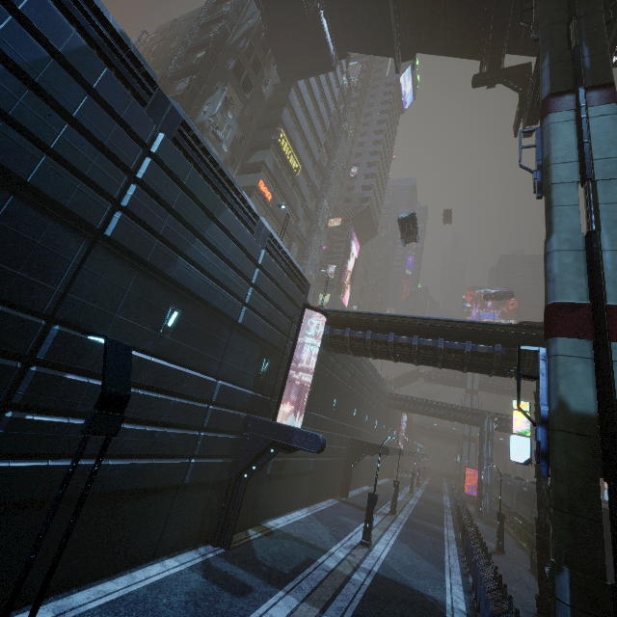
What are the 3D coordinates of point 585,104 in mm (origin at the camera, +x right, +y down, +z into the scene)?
(10114, -7441, 11258)

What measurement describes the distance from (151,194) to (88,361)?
15.7 ft

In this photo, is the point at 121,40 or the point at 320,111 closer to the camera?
the point at 121,40

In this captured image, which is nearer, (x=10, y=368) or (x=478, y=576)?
(x=10, y=368)

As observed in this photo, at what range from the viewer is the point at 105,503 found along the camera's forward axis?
27.5 feet

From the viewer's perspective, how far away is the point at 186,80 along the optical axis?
29.2m

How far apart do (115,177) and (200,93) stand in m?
23.6

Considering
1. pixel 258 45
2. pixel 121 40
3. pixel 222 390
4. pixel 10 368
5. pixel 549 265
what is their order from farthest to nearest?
pixel 258 45
pixel 222 390
pixel 549 265
pixel 121 40
pixel 10 368

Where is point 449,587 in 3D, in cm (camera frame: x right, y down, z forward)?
(636, 1256, 1388)

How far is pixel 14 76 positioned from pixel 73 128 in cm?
114

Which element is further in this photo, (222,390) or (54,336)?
(222,390)

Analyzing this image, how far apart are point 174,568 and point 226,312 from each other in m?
8.47

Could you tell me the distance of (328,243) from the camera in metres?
57.1

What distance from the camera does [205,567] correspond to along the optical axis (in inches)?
410

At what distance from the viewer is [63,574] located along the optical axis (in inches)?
297

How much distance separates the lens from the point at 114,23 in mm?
8141

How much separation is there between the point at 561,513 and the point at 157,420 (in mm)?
10928

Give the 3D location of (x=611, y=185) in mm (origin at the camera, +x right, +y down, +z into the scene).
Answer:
(9705, -3935, 9875)

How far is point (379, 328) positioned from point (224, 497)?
11663 mm

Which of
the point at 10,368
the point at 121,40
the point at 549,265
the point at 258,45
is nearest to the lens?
the point at 10,368

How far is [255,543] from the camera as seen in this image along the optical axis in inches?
523

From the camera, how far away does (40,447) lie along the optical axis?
674 centimetres

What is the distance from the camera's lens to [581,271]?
360 inches
